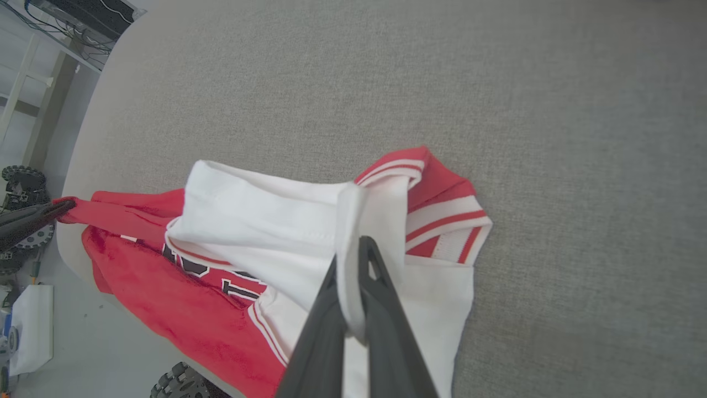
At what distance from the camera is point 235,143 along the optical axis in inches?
9.55

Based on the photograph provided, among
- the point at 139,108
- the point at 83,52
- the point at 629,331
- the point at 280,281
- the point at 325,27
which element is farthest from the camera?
the point at 83,52

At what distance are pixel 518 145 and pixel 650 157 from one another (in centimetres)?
5.5

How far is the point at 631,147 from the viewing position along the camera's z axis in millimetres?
121

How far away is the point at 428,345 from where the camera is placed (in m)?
0.142

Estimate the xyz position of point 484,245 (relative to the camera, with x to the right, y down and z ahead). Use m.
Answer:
(0.070, 0.013, 0.146)

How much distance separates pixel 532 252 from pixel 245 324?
0.197 m

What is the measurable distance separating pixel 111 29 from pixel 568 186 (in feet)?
5.457

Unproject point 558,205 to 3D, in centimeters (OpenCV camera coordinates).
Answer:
(10.0, -0.7, 13.2)

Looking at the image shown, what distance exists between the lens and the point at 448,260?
0.490 ft

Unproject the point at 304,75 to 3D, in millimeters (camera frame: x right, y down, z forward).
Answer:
(-41, -117, 219)

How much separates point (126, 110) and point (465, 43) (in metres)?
0.441

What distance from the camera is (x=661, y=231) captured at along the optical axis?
4.28 inches

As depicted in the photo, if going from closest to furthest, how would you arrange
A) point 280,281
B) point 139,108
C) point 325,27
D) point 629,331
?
point 629,331 → point 280,281 → point 325,27 → point 139,108

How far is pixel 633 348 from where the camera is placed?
0.106m

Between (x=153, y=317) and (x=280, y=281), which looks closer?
(x=280, y=281)

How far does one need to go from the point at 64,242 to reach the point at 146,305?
38.6cm

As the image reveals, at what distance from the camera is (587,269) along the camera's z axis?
12.0 cm

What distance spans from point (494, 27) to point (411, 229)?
133 mm

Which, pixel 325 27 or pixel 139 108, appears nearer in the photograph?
pixel 325 27

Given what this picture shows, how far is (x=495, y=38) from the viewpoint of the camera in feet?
0.529

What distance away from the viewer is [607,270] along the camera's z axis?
0.382 ft

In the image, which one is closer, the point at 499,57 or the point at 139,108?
the point at 499,57
